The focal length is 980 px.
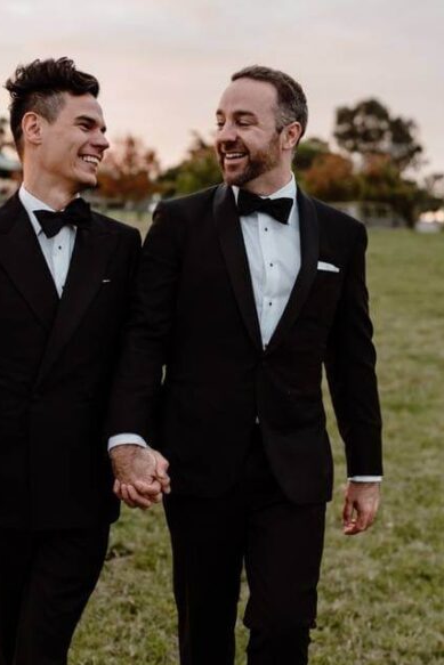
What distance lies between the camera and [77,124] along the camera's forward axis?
333 centimetres

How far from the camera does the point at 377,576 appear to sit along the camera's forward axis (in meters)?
6.30

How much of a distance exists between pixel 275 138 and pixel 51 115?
0.78 metres

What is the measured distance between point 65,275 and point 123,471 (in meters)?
0.71

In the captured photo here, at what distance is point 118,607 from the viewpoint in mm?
5579

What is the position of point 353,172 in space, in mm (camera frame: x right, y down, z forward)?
(8132, -9910, 62733)

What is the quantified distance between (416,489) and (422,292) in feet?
55.2

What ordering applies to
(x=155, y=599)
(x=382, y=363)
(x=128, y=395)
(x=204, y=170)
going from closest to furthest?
(x=128, y=395) < (x=155, y=599) < (x=382, y=363) < (x=204, y=170)

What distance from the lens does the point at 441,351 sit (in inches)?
643

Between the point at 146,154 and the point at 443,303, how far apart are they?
109 feet

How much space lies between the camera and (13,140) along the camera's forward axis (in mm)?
3476

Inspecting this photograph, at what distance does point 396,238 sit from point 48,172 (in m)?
39.4

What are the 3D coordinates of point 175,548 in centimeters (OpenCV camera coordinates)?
(-17, 81, 362)

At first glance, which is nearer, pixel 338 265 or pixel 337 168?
pixel 338 265

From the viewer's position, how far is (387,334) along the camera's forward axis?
710 inches

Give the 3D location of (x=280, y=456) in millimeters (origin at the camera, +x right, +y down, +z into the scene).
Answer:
(204, 436, 3442)

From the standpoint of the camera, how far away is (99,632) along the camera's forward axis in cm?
522

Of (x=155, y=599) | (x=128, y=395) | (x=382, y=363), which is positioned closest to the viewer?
(x=128, y=395)

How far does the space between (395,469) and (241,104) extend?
6211mm

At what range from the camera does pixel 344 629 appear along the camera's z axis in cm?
545

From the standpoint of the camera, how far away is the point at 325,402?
1291cm

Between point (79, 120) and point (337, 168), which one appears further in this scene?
point (337, 168)

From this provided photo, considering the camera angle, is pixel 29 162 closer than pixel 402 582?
Yes
